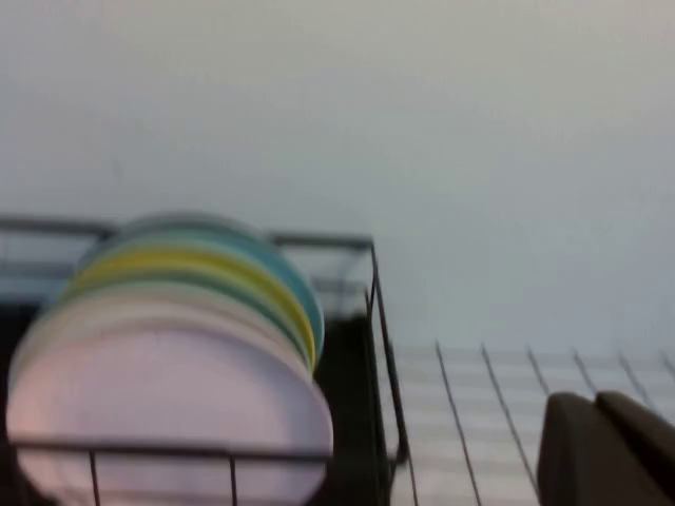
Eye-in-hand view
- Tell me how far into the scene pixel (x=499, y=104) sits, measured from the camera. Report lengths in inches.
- Around 20.2 in.
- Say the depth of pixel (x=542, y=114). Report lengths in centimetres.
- 52.0 cm or so.
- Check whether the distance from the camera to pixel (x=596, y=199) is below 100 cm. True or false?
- true
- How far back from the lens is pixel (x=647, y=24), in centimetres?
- Around 48.5 cm.
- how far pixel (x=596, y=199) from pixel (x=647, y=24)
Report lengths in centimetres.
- Best guess: 15.2 cm.
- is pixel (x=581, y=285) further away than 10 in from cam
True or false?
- true
